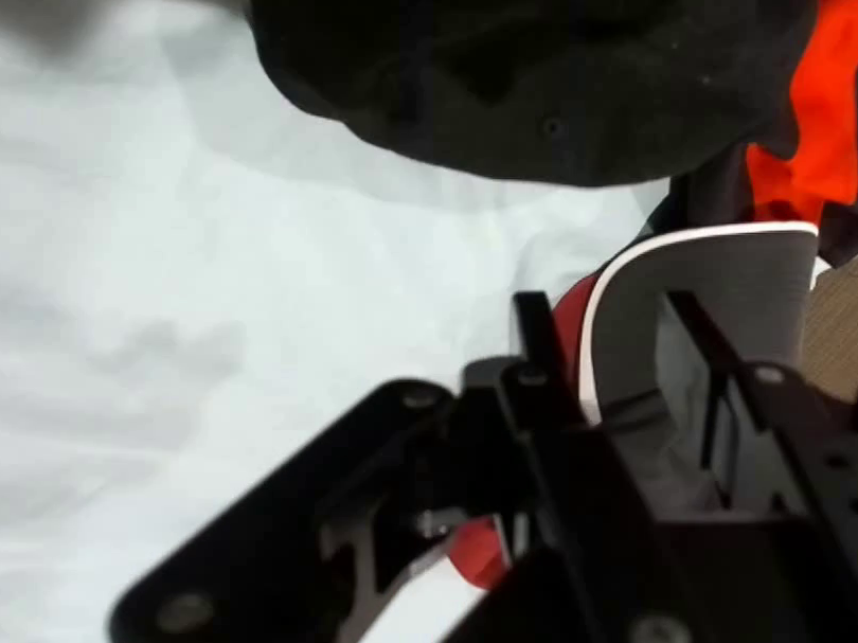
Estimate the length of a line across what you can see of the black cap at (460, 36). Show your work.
Real span ≈ 16.6 cm
Edges: (255, 36), (808, 36)
Span in the image = 808 - 255 = 553 px
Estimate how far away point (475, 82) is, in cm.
21.5
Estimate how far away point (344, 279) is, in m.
0.34
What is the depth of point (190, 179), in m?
0.28
